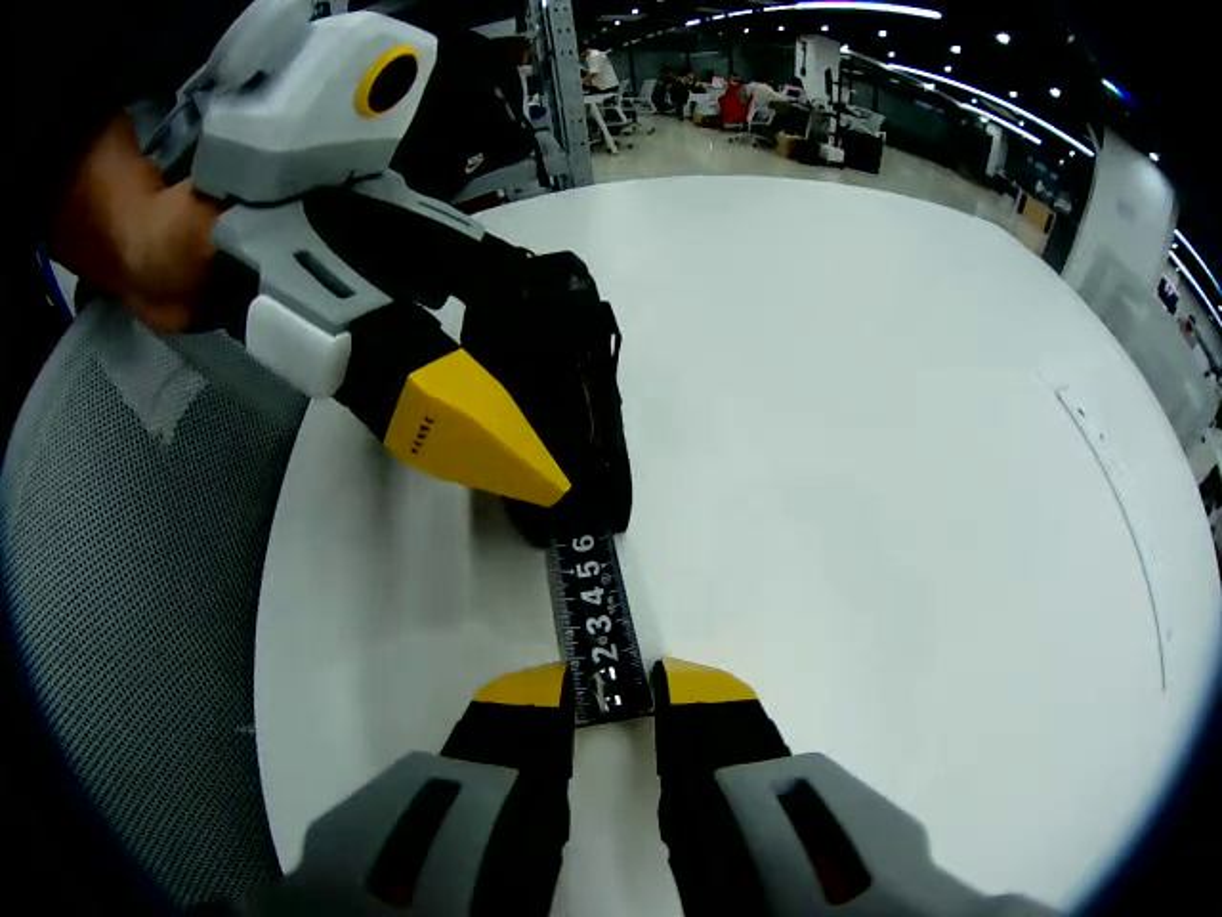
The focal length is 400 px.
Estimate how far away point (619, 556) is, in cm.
14.8
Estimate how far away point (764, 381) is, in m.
0.192
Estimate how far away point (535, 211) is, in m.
0.371
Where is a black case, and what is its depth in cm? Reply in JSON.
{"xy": [558, 352], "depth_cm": 11.3}
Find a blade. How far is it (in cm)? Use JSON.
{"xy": [596, 616], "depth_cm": 12.2}
